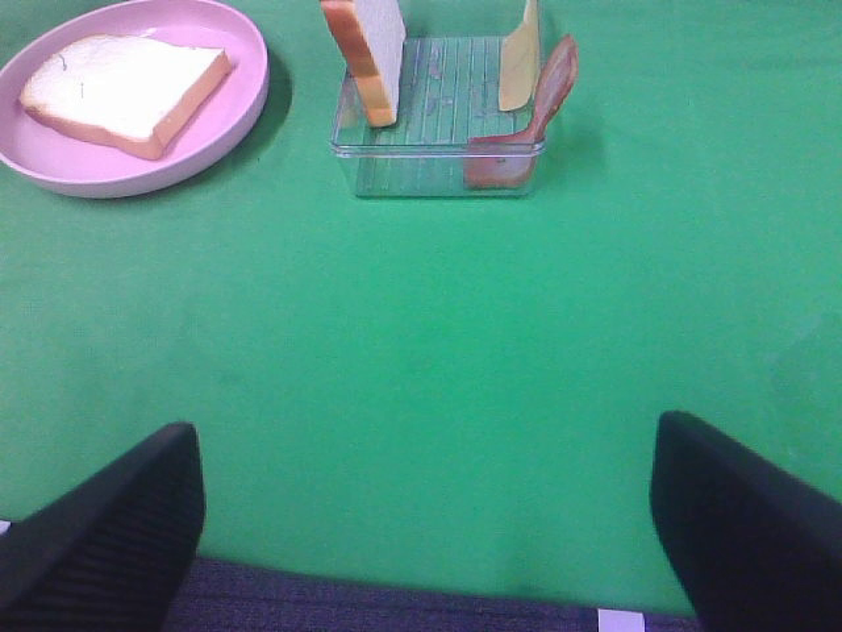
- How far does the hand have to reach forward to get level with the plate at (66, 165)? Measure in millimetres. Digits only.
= 372
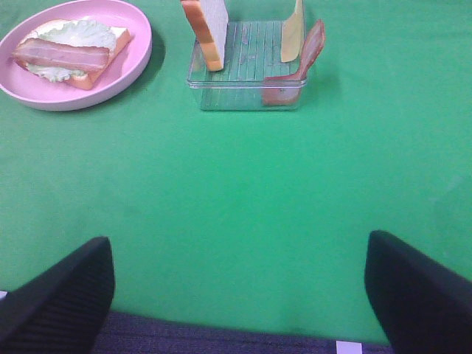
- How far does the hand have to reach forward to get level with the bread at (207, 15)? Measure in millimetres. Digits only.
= 352
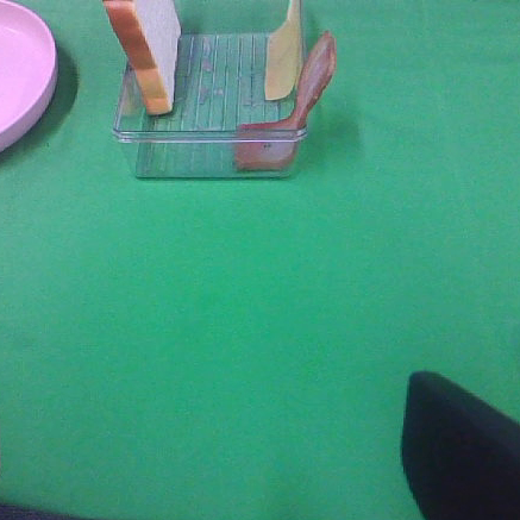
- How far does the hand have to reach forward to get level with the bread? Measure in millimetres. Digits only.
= 349
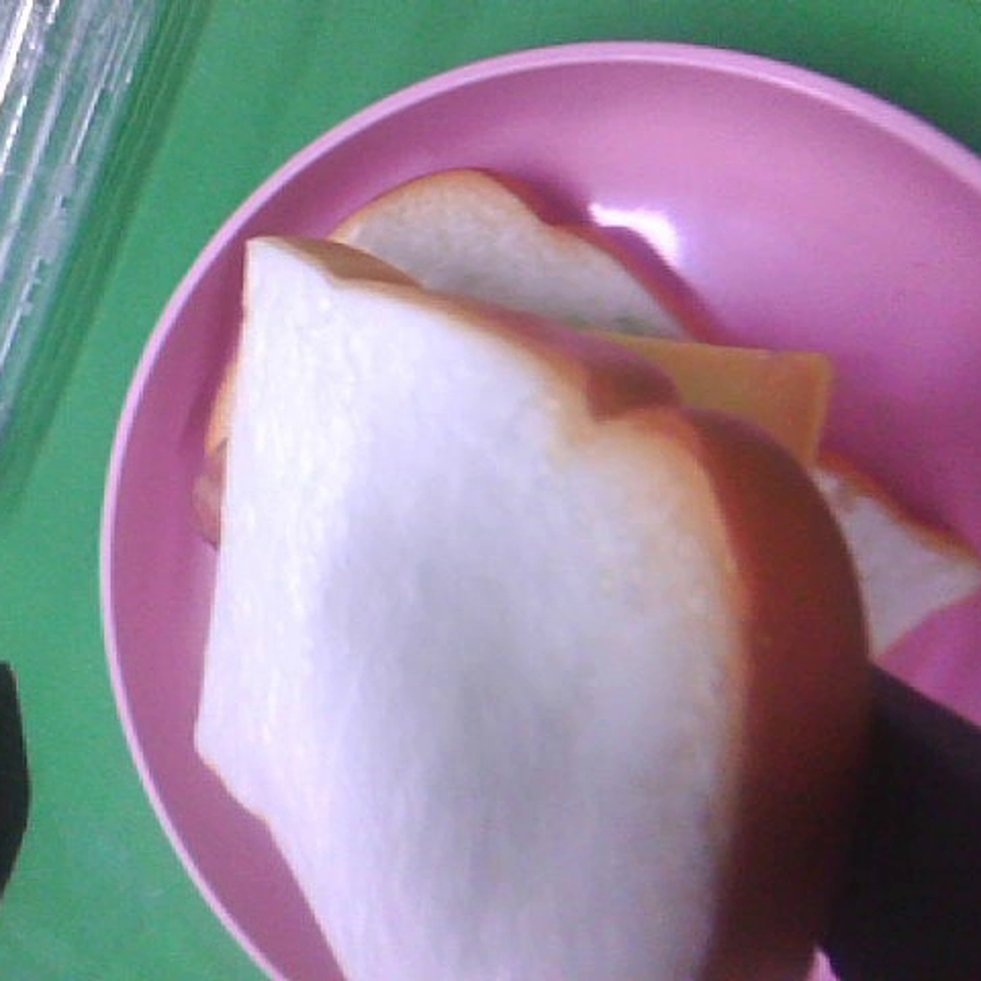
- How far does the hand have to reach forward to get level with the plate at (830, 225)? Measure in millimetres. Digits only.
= 84
